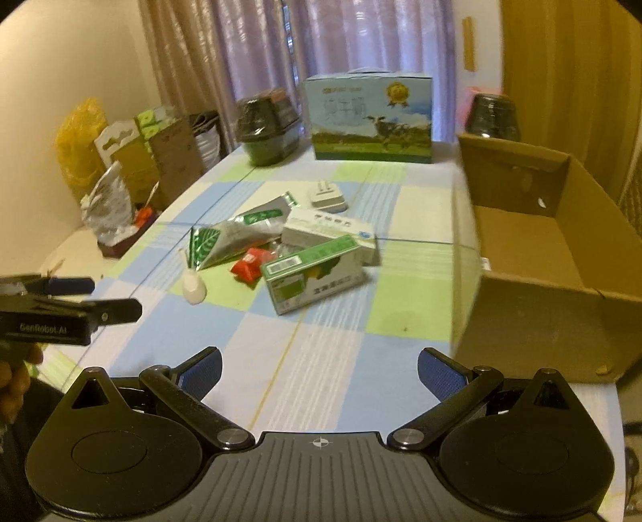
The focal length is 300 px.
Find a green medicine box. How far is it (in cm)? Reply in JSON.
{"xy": [301, 278], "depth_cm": 33.0}
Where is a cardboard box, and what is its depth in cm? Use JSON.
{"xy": [377, 117], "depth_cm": 55.8}
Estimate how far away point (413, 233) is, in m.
0.432
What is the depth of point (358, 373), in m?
0.280
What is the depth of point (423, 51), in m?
1.060
